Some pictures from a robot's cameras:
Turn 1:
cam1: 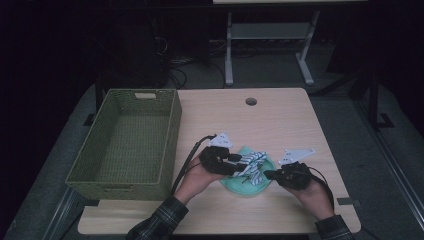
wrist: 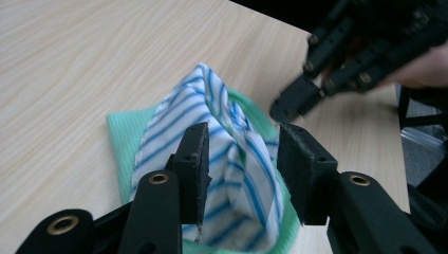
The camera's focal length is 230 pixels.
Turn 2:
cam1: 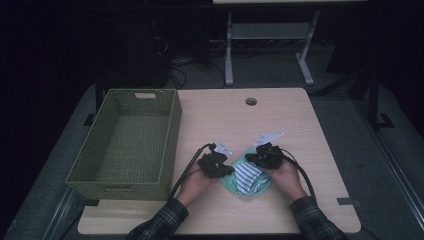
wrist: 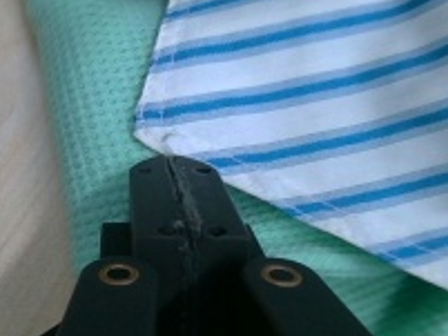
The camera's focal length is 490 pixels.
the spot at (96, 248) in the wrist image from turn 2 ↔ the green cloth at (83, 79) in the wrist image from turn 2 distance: 3.6 cm
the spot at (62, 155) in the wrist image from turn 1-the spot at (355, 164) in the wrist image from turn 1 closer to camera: the spot at (62, 155) in the wrist image from turn 1
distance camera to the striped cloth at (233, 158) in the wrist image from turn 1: 10.6 cm
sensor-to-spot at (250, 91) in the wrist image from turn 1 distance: 26.6 cm
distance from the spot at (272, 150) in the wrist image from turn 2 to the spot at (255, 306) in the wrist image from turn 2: 5.0 cm
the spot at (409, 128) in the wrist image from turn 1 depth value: 135.7 cm
